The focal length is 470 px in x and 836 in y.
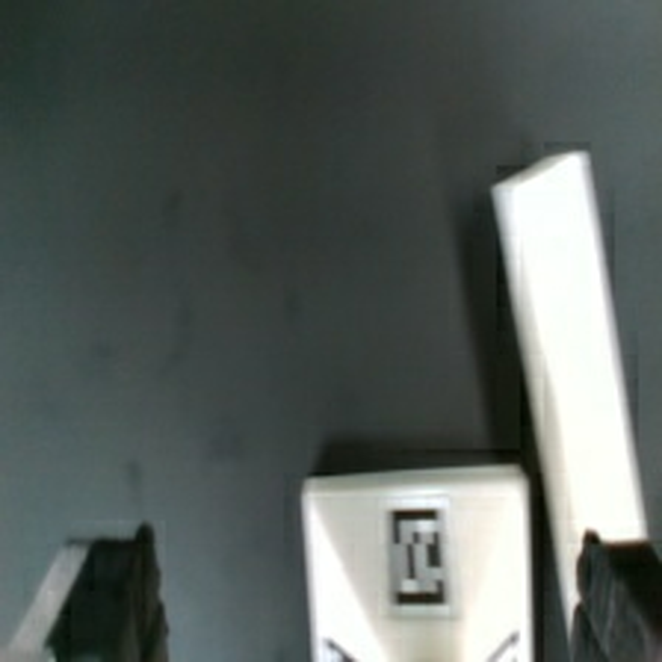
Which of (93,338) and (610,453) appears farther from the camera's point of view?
(93,338)

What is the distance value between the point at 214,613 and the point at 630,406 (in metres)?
0.181

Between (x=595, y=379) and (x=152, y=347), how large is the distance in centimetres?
17.1

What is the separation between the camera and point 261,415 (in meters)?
0.199

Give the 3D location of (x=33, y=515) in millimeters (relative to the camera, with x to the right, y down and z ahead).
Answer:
(-135, 48, 210)

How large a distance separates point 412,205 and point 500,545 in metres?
0.082

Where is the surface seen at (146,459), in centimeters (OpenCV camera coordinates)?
(-8.2, 3.3, 20.4)

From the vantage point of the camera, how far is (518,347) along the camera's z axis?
18.8 centimetres

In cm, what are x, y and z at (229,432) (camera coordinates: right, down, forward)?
(-4.6, 2.6, 20.0)

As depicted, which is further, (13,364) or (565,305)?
(13,364)

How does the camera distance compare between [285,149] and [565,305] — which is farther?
[285,149]

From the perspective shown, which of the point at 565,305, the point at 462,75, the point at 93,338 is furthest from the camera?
the point at 93,338

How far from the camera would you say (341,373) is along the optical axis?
0.638 feet

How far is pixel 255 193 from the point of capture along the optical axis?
190 millimetres

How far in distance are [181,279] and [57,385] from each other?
6.2 cm

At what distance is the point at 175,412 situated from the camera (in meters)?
0.201

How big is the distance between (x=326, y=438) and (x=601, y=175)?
123 millimetres

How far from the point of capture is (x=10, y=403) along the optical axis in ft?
0.675

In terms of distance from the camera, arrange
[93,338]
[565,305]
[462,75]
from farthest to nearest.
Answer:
[93,338]
[462,75]
[565,305]

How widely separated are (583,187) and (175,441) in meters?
0.167

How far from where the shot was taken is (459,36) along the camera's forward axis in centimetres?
17.9

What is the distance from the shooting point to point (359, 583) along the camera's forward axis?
0.614 feet

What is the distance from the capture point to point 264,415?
19.8 centimetres
